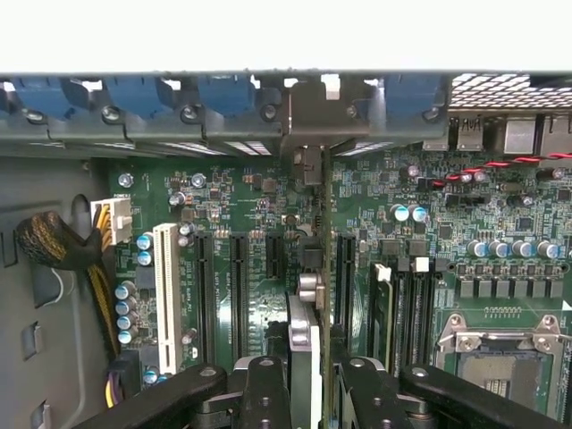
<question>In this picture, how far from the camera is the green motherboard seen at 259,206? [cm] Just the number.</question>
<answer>20.3</answer>
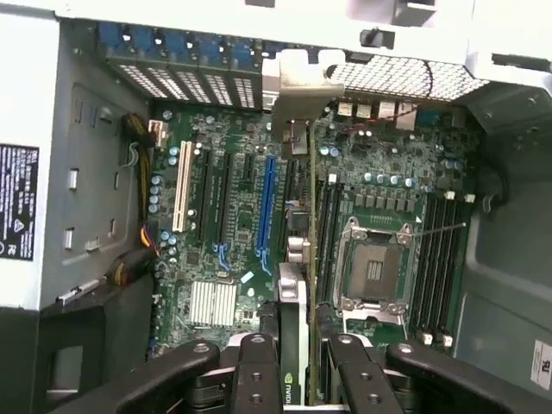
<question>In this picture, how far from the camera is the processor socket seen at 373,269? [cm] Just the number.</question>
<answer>34.4</answer>
